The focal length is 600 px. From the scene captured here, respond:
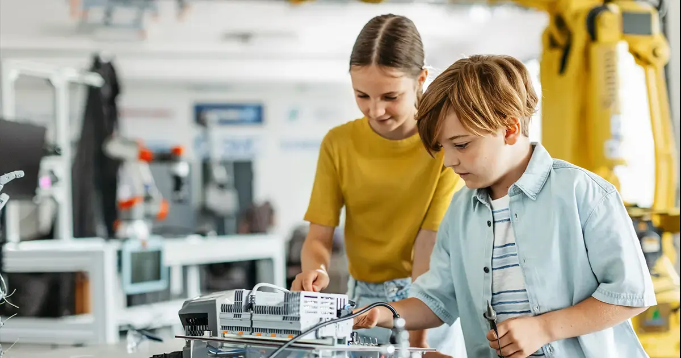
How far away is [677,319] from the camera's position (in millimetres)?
2914

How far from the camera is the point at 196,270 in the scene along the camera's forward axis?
4.28m

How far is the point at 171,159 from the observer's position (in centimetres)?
430

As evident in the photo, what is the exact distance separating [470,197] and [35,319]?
9.15 feet

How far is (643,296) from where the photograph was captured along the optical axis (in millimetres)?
929

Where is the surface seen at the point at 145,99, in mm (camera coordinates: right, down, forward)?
(-2623, -1065, 8117)

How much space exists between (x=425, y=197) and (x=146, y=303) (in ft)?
9.46

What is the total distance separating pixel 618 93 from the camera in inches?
113

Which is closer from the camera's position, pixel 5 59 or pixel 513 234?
pixel 513 234

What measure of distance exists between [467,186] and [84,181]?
12.7 feet

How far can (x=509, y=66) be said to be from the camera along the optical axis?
1.02 metres

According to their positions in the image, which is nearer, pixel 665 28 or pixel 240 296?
pixel 240 296

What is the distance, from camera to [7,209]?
2.78 meters

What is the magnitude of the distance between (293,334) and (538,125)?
384 cm

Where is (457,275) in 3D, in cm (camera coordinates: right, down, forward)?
(23, 19, 116)

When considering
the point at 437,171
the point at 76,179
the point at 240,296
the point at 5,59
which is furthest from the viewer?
the point at 76,179

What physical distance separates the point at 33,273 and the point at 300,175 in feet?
16.3

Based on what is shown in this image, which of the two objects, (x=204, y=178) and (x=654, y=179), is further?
(x=204, y=178)

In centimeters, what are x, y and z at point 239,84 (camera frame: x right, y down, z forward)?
(-140, -129, 831)

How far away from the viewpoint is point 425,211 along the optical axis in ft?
4.43

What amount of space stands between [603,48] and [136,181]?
309cm

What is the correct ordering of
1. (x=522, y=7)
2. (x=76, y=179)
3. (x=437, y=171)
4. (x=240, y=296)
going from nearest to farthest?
(x=240, y=296), (x=437, y=171), (x=522, y=7), (x=76, y=179)

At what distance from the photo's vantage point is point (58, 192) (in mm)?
3480
